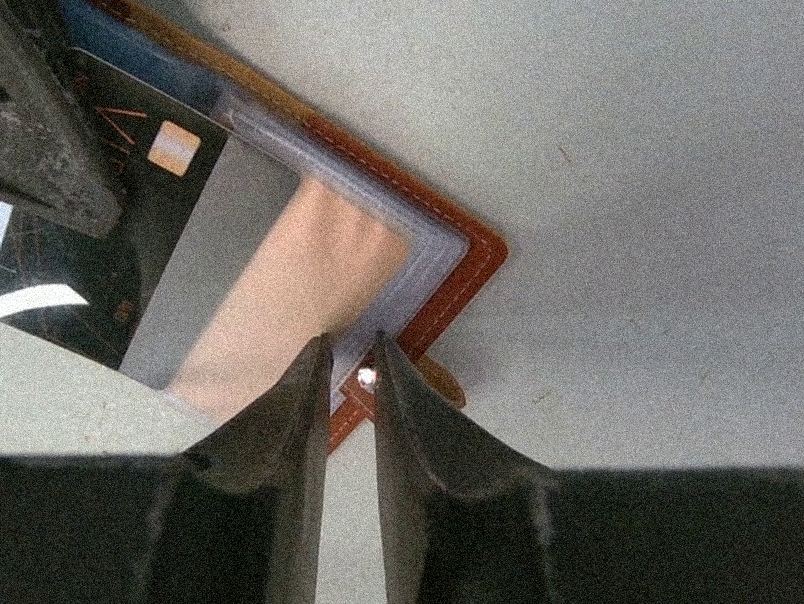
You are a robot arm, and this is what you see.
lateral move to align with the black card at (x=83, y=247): 67 mm to the left.
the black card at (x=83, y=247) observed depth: 146 mm.
